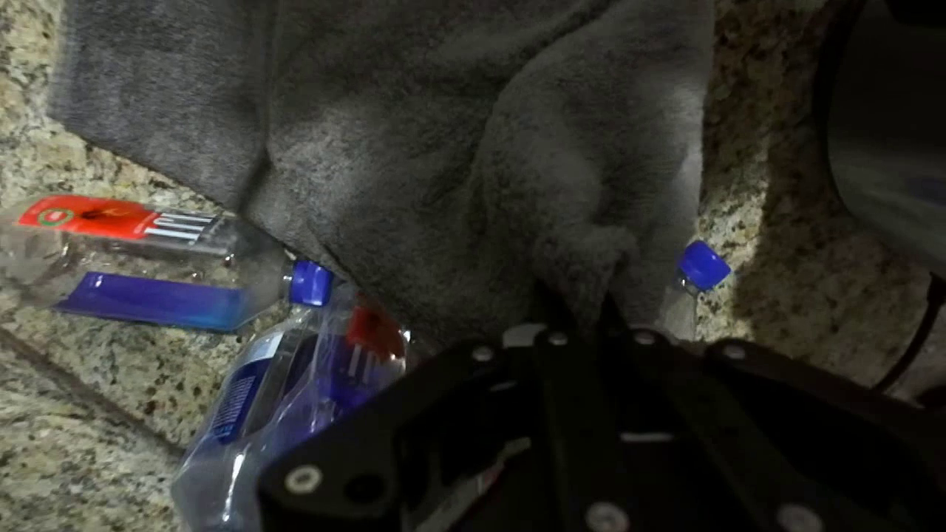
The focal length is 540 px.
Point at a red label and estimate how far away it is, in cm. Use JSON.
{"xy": [111, 221], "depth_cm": 30.6}
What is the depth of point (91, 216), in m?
0.307
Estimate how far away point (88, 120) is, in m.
0.317
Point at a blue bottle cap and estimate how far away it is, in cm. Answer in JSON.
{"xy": [703, 264], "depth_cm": 35.3}
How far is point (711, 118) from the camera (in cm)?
34.9
